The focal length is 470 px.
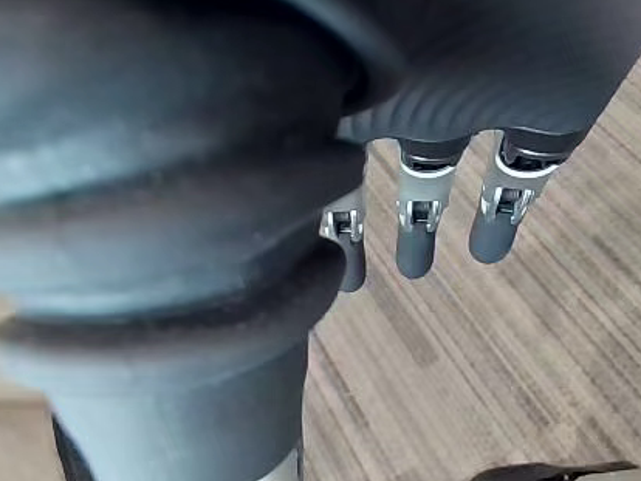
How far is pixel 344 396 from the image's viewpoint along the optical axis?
61.1 cm

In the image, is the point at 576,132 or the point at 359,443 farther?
the point at 359,443

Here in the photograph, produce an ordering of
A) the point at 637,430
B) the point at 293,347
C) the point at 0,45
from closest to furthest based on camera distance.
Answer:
the point at 0,45 → the point at 293,347 → the point at 637,430

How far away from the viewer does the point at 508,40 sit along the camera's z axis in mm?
72

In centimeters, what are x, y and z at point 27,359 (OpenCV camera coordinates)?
(-3.5, 1.4, 5.6)

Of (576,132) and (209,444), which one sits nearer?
(209,444)

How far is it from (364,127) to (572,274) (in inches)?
22.23

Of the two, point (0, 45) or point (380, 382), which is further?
point (380, 382)

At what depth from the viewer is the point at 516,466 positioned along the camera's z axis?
486 millimetres

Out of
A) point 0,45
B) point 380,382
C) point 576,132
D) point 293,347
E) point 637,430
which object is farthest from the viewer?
point 380,382

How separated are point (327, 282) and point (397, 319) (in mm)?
578

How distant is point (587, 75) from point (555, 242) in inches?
22.09

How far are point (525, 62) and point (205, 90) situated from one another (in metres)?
0.053

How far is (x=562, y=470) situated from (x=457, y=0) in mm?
544

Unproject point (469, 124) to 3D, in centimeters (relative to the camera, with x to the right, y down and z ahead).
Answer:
(2.8, -2.2, 9.1)

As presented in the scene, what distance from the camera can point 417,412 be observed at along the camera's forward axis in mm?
566

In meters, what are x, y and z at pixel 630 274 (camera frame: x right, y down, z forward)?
(0.363, 0.039, 0.530)

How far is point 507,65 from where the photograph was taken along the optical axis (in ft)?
0.252

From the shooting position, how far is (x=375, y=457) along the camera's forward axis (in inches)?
22.14

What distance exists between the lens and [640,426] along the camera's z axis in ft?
1.518

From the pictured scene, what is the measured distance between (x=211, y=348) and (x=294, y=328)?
12 millimetres

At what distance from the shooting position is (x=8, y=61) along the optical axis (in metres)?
0.046

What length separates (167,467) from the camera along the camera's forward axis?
0.059 meters
